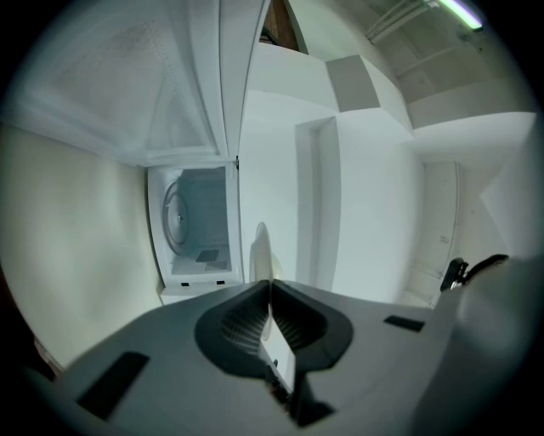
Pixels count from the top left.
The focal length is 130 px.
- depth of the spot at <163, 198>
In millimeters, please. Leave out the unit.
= 276
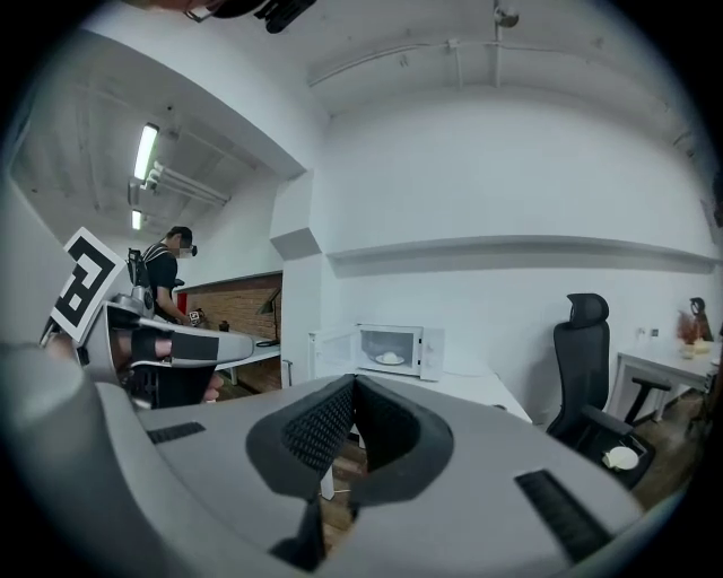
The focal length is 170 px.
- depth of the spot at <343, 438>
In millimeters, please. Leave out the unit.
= 83
